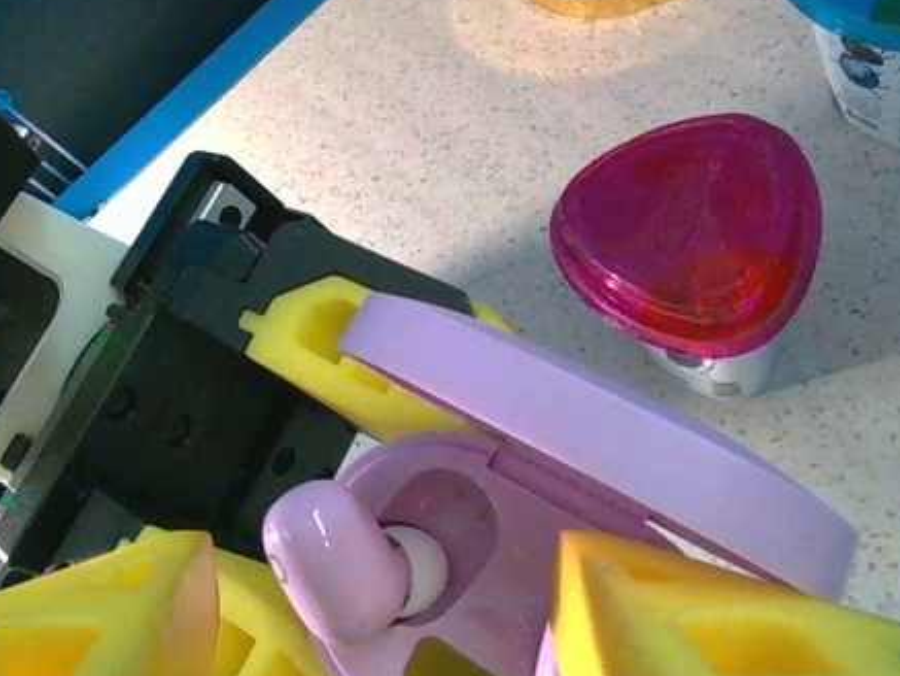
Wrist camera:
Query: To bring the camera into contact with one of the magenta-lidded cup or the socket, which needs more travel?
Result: the magenta-lidded cup
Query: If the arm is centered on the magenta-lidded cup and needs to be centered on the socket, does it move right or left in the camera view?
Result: left
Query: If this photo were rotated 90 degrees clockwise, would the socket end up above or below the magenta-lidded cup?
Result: above
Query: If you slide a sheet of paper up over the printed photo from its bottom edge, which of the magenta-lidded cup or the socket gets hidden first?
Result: the socket
